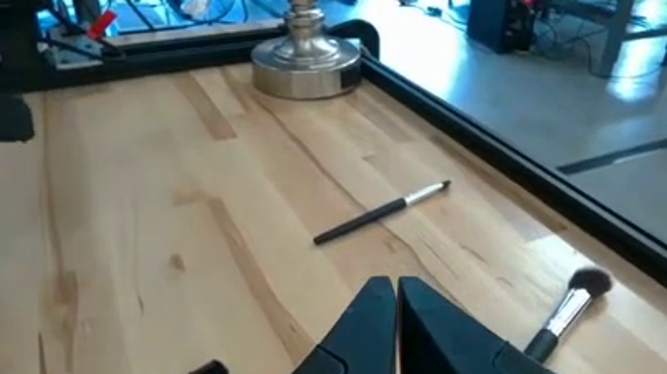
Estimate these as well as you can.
**Question:** Is the spot at (490, 143) set back farther from the camera than the spot at (368, 214)?
**Answer:** yep

**Question:** Looking at this photo, would you say the spot at (656, 90) is nearer to the camera than the spot at (52, 371)?
**Answer:** nope

**Question:** If you stretched a string from the spot at (490, 143) straight to the spot at (586, 143), how long would it be?
**Answer:** approx. 2.123 metres

**Question:** How far is the spot at (386, 341) from me, looking through this camera?
**Answer:** approx. 0.075 metres

**Question:** Next: the spot at (548, 354) or the spot at (586, 143), which is closer to the camera?
**Answer:** the spot at (548, 354)

**Question:** Using depth, how far is the spot at (368, 214) from the spot at (656, 90)?
**Answer:** approx. 3.074 metres

